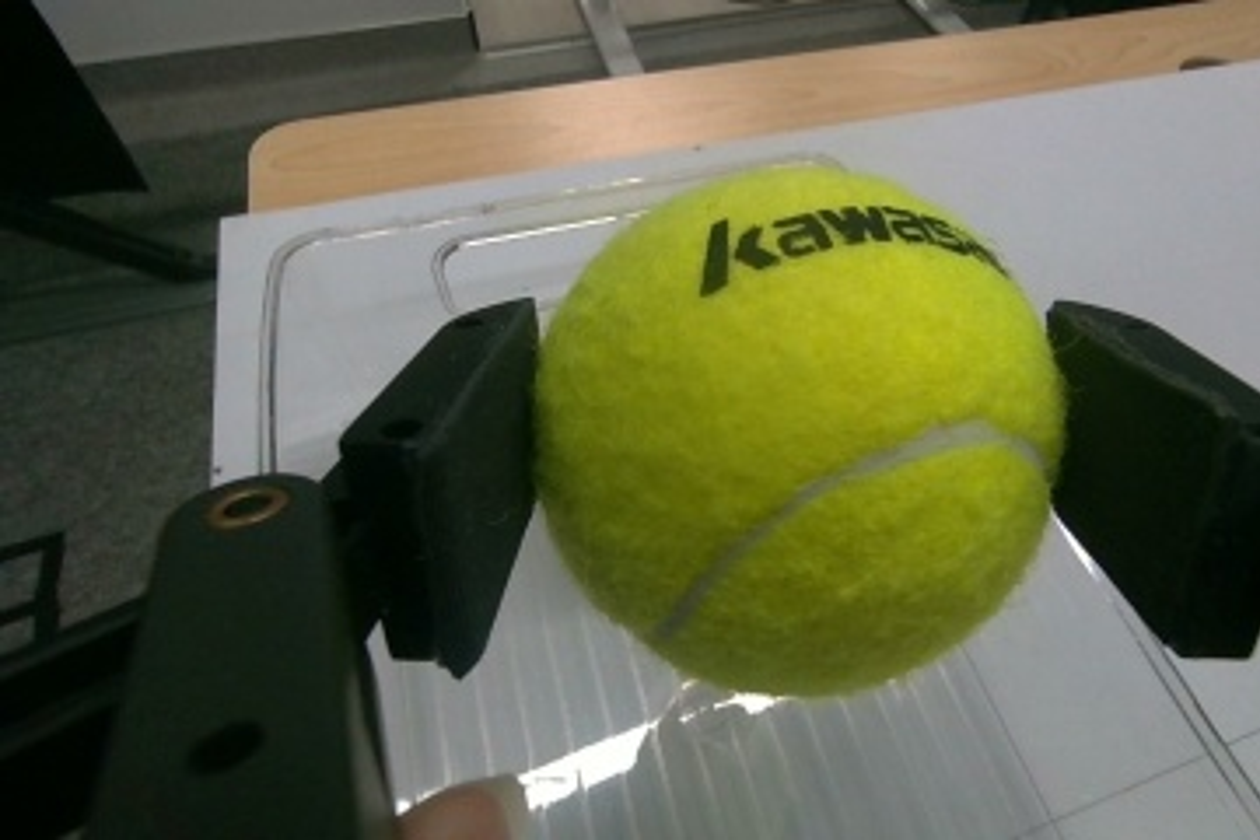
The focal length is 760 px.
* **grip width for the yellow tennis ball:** 5.6 cm.
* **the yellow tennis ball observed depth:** 6.6 cm.
